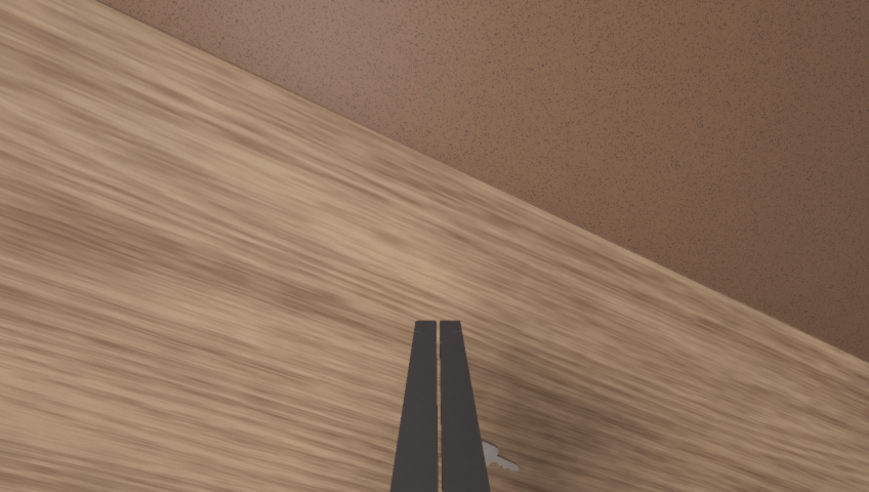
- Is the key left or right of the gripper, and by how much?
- right by 4.0 centimetres
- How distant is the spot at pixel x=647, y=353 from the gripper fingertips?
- 18.5 centimetres
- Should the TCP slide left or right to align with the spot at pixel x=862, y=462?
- right
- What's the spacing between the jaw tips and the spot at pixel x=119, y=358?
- 20.3 centimetres
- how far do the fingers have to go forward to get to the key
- 2.3 centimetres
